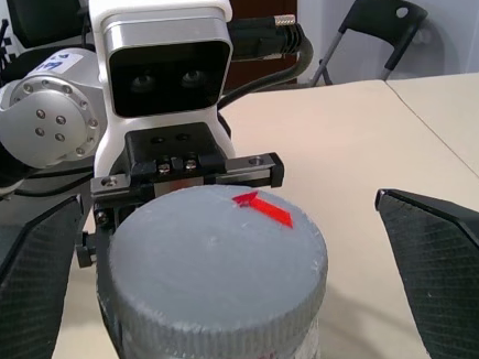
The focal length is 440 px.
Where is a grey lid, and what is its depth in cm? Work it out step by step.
Position in the image: (218, 283)
Edges: (111, 273), (326, 273)
Size in pixels = 326 − 111 = 215 px
Physical size ≈ 4.5 cm
Distance = focal length × physical size ÷ size in pixels = 440 × 4.5 ÷ 215 = 9.2 cm
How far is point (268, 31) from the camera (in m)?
0.17
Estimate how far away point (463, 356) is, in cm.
7.2
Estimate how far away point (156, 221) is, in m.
0.10
